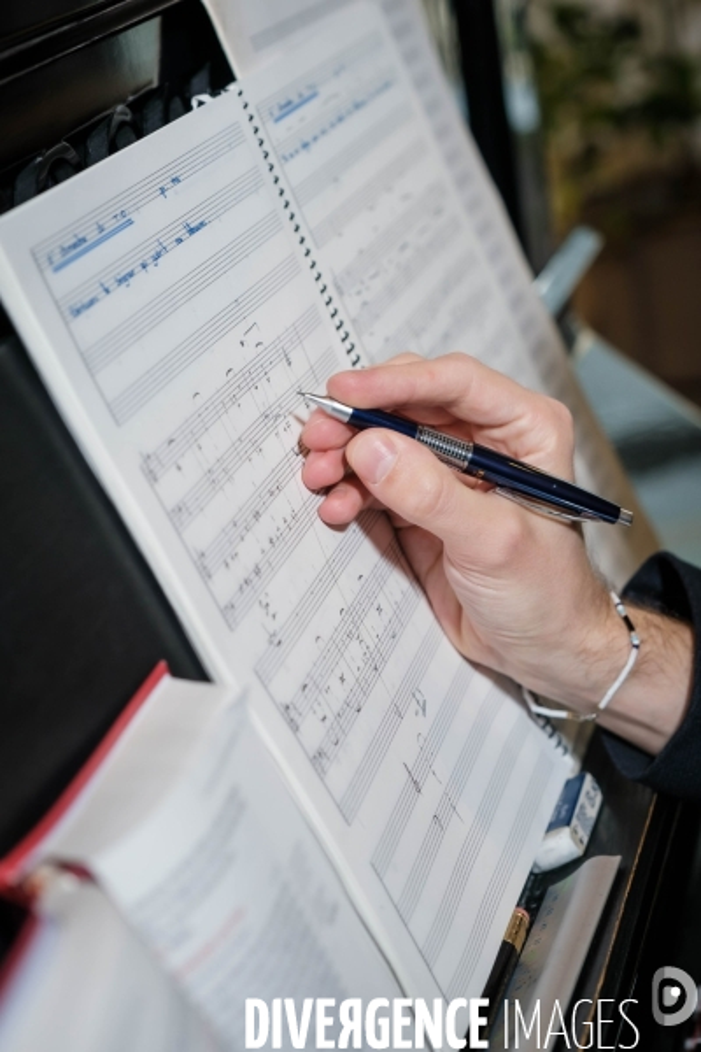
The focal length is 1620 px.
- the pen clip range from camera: 24 inches
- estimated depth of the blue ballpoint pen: 23 inches
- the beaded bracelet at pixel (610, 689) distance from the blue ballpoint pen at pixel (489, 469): 5 inches
